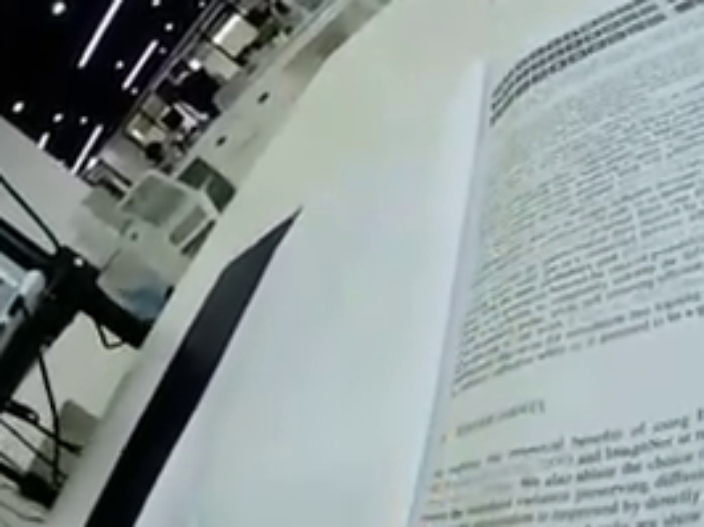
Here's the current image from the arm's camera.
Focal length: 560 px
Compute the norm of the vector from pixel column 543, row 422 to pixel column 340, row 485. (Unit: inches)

2.4 inches

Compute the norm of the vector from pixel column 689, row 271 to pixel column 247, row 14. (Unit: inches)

231.2 inches

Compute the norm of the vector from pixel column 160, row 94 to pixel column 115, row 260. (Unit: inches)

85.2 inches

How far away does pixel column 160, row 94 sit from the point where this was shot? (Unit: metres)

5.152 metres

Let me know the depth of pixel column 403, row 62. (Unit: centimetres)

49.2 centimetres

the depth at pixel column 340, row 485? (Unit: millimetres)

142 millimetres

